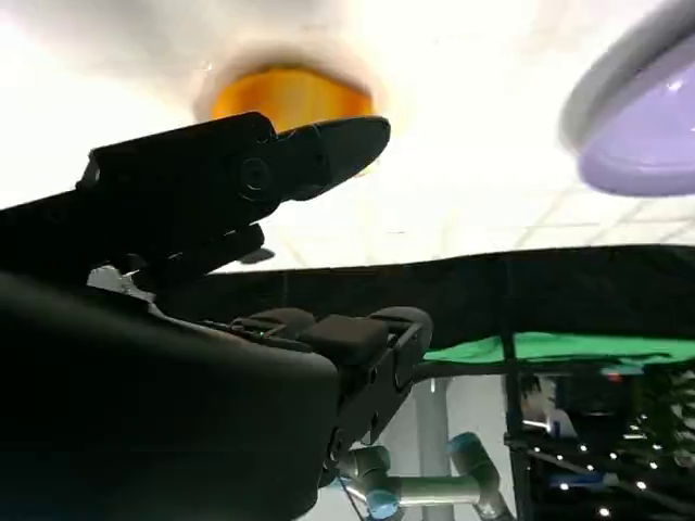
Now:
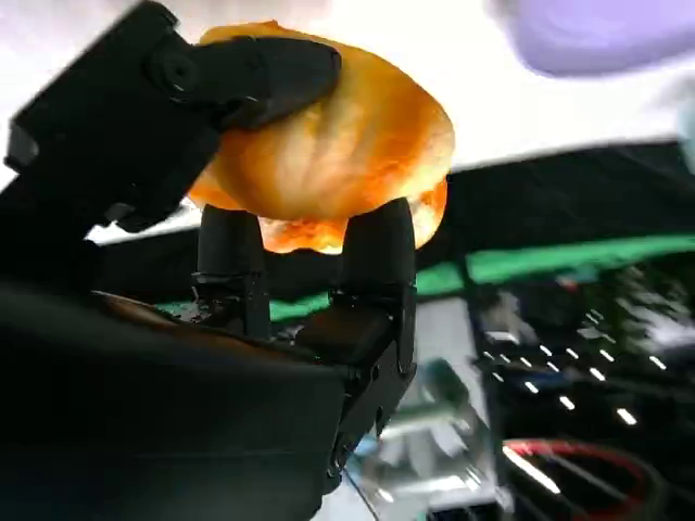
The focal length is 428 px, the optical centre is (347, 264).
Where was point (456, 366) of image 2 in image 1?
[487, 443]
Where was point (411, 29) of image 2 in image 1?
[492, 145]
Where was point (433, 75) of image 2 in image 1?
[505, 177]
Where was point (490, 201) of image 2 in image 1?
[539, 282]
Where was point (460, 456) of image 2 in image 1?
out of view
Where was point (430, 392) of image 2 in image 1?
[456, 466]
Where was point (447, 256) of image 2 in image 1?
[492, 331]
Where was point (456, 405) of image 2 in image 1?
[482, 483]
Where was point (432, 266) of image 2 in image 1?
[477, 340]
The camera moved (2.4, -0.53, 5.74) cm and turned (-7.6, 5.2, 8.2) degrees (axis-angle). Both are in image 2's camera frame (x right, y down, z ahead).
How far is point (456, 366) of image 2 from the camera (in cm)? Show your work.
Same point in image 1: (487, 443)
Lens distortion: small
Corrected for the turn = (487, 443) rotated by (7.6, -5.2, -8.2) degrees = (459, 359)
Shift in y = 359 - 366 = -7 px, too small to triangulate
Estimated depth ≈ 124.5 cm
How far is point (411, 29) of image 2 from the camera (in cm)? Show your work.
Same point in image 1: (492, 145)
Lens distortion: small
Corrected for the turn = (492, 145) rotated by (7.6, -5.2, -8.2) degrees = (433, 68)
Shift in y = 68 - 29 = 39 px
Pixels from centre = 68 - 264 = -196 px
Depth = (focal length * move down - pixels from centre * move ahead) / shift = (428 * (-0.53) - (-196) * 5.74) / 39 = (-226.84 - (-1125.04)) / 39 = 898.2 / 39 = 23.0 cm
